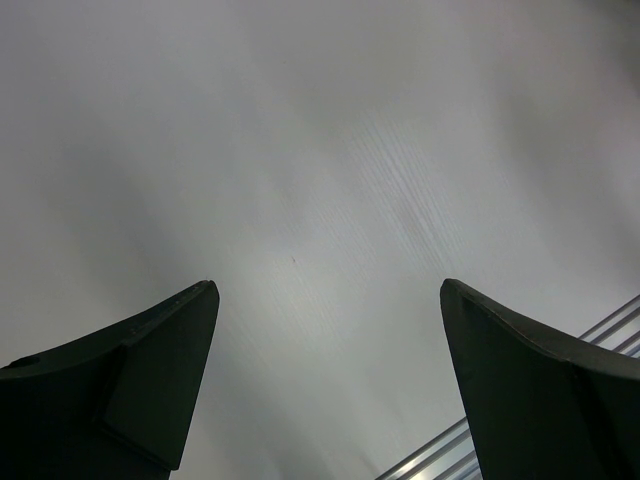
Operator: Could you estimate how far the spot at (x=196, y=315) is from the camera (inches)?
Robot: It's roughly 5.0in from the lens.
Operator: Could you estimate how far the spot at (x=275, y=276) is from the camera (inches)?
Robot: It's roughly 15.4in from the lens.
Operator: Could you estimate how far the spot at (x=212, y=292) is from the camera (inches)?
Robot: It's roughly 5.7in from the lens.
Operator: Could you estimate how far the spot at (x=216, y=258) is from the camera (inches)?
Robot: It's roughly 14.8in from the lens.
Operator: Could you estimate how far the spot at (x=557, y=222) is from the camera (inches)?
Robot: It's roughly 18.0in from the lens.
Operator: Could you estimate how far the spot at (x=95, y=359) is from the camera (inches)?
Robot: It's roughly 3.0in from the lens.
